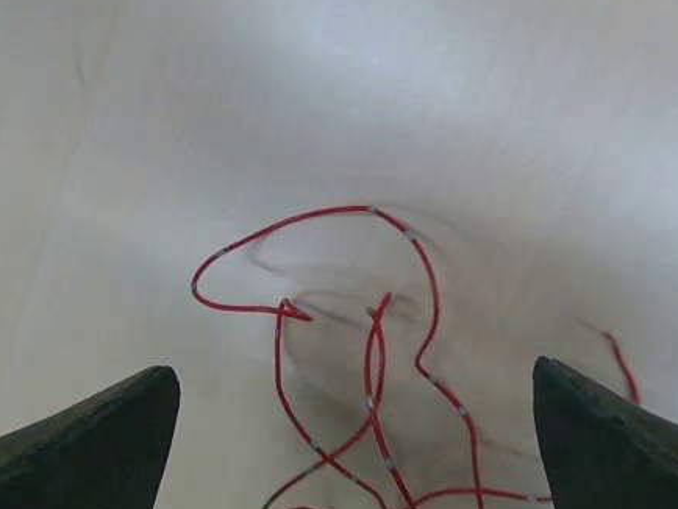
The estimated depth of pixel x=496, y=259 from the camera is 16.8 cm.
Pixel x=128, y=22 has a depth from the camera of 19.2 cm.
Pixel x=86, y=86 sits 19.8 cm from the camera.
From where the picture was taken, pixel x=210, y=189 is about 18.9 cm away.
